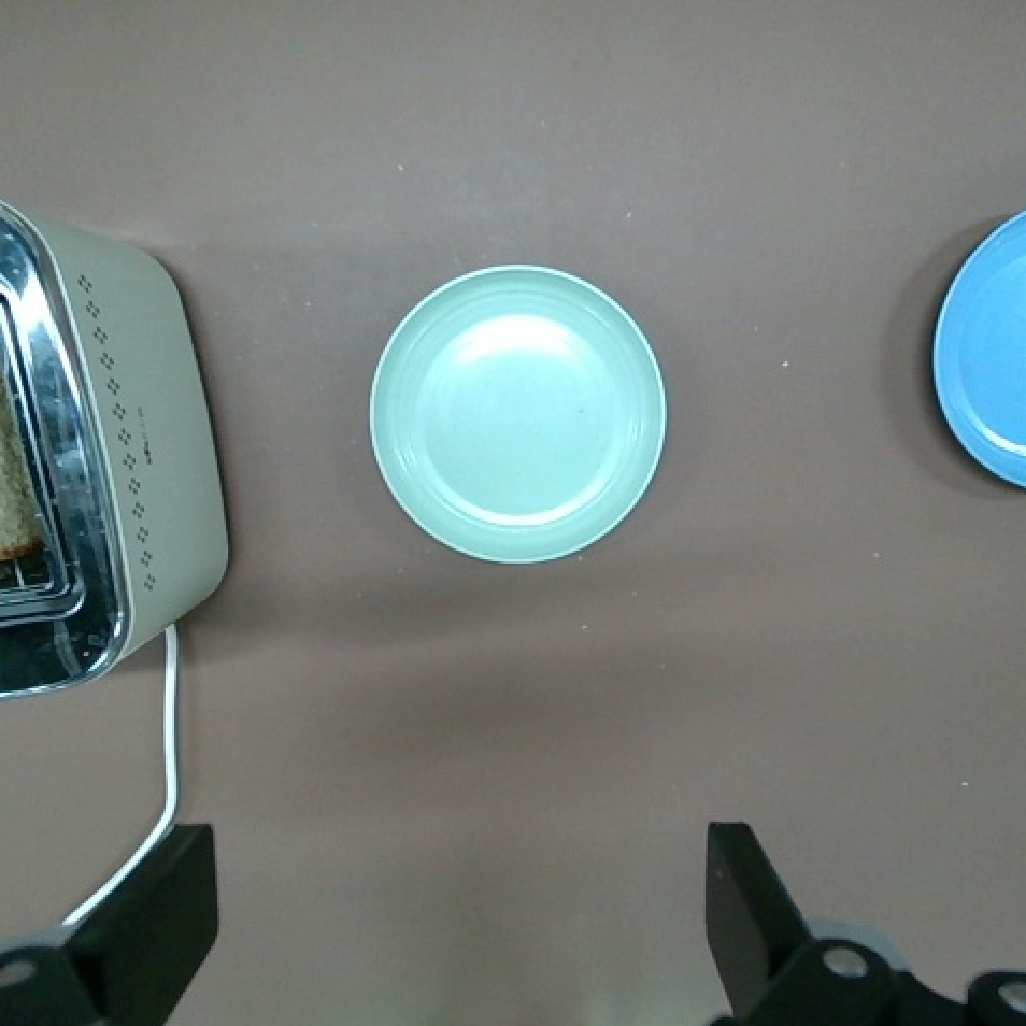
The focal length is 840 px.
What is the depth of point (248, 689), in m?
0.617
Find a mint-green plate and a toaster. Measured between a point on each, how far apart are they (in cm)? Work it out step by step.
Mint-green plate: at (517, 392), depth ~ 57.5 cm
Toaster: at (82, 312), depth ~ 41.6 cm
Difference in the image plane ~ 21.9 cm
Depth difference = 57.5 - 41.6 = 15.9 cm
Total distance = sqrt(difference in the image plane**2 + depth difference**2) = sqrt(21.9**2 + 15.9**2) = 27.1 cm
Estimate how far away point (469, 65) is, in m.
0.543
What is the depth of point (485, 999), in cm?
66.5
